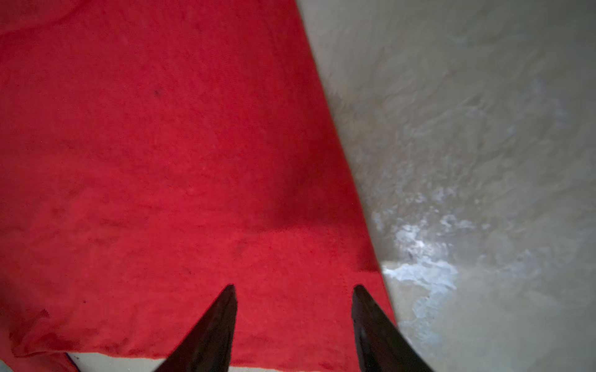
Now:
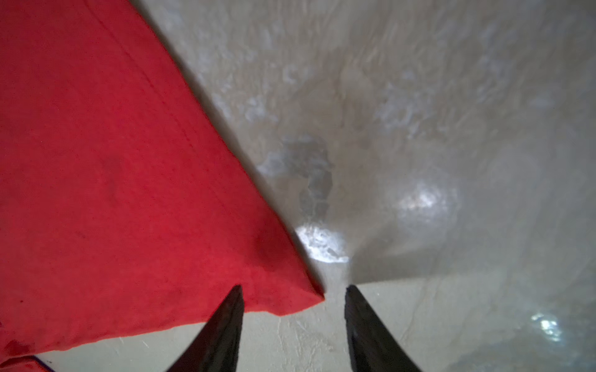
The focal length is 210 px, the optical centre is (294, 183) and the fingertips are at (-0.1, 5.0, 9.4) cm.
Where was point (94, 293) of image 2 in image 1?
[171, 317]
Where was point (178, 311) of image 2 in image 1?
[257, 355]
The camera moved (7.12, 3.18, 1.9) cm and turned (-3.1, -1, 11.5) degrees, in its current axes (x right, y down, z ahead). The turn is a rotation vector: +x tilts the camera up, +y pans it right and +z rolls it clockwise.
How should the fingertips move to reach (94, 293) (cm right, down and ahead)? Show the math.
Same point in image 1: (171, 317)
Lens distortion: small
With the camera's turn undone = (171, 317) rotated by (3.1, 1, -11.5) degrees = (207, 321)
Disparity in x = 207 - 94 = 113 px
Pixels from centre = 207 - 294 = -87 px
Depth = (focal length * move right - pixels from centre * move ahead) / disparity = (210 * 7.12 - (-87) * 1.9) / 113 = (1495.2 - (-165.3)) / 113 = 1660.5 / 113 = 14.7 cm
Right of the camera: about -14.1 cm
Down from the camera: about 7.3 cm
Offset = (right, down, depth) - fingertips = (-14.1, 7.3, 14.7) - (-0.1, 5.0, 9.4) = (-14.0, 2.3, 5.3) cm
Between the fingers? no
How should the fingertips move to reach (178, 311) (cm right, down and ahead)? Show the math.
Same point in image 1: (257, 355)
Lens distortion: small
With the camera's turn undone = (257, 355) rotated by (3.1, 1, -11.5) degrees = (295, 340)
Disparity in x = 295 - 178 = 117 px
Pixels from centre = 295 - 294 = 1 px
Depth = (focal length * move right - pixels from centre * move ahead) / disparity = (210 * 7.12 - 1 * 1.9) / 117 = (1495.2 - 1.9) / 117 = 1493.3 / 117 = 12.8 cm
Right of the camera: about -7.1 cm
Down from the camera: about 7.3 cm
Offset = (right, down, depth) - fingertips = (-7.1, 7.3, 12.8) - (-0.1, 5.0, 9.4) = (-7.0, 2.3, 3.4) cm
Between the fingers? no
